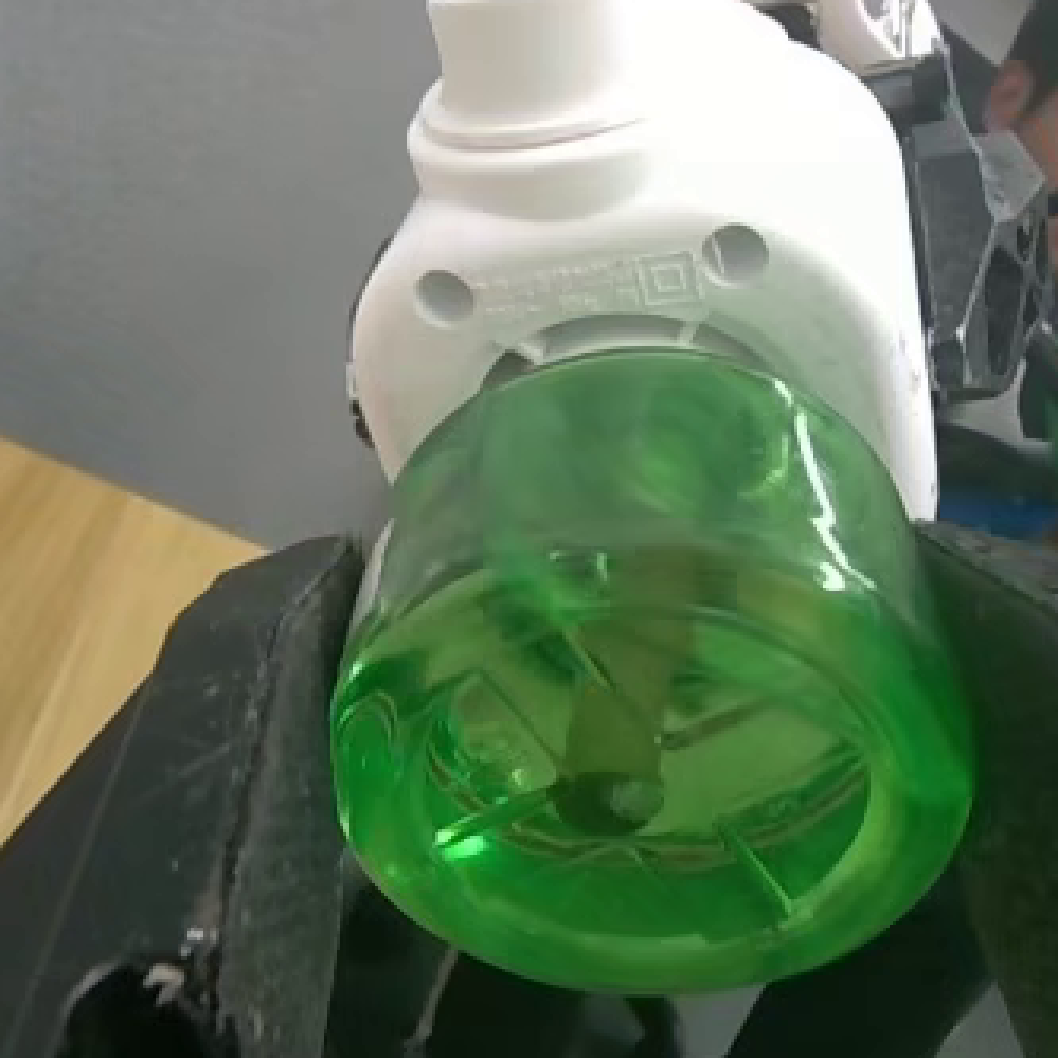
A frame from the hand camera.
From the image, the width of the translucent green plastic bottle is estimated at 4 cm.
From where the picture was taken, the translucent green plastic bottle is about 9 cm away.
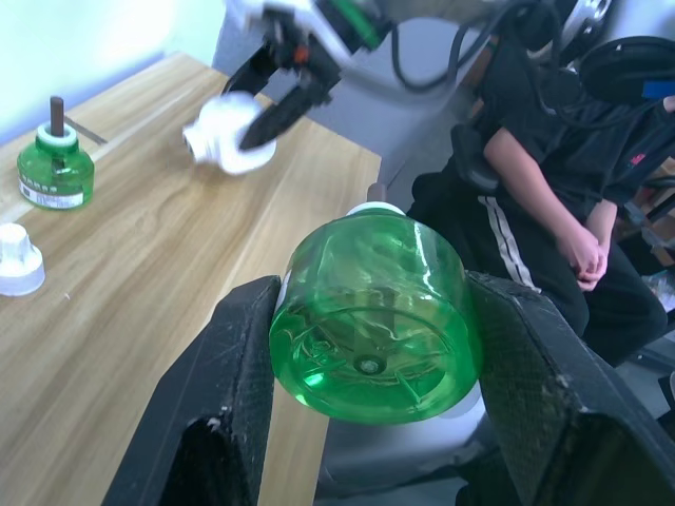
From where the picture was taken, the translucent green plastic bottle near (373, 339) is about 8 cm away.
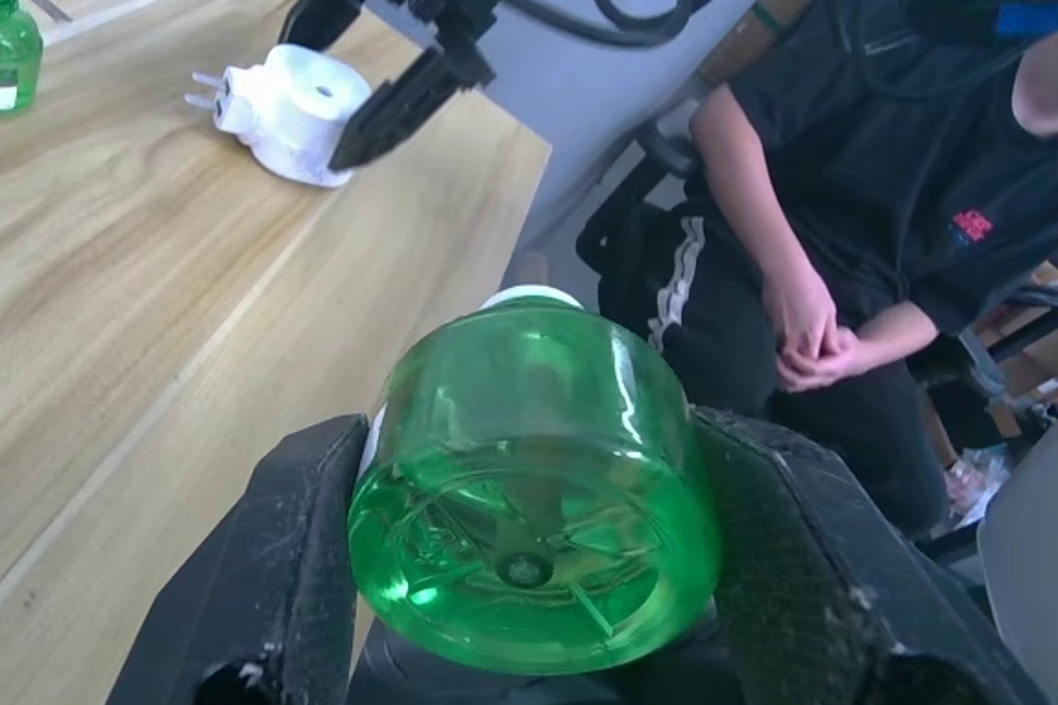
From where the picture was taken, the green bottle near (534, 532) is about 9 cm away.
